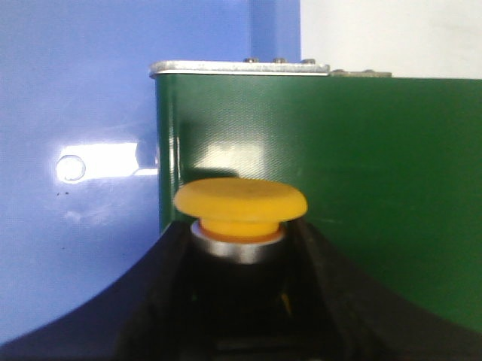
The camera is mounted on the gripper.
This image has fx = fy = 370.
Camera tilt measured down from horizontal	80 deg
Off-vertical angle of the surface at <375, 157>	88 deg
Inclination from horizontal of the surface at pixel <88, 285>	0 deg
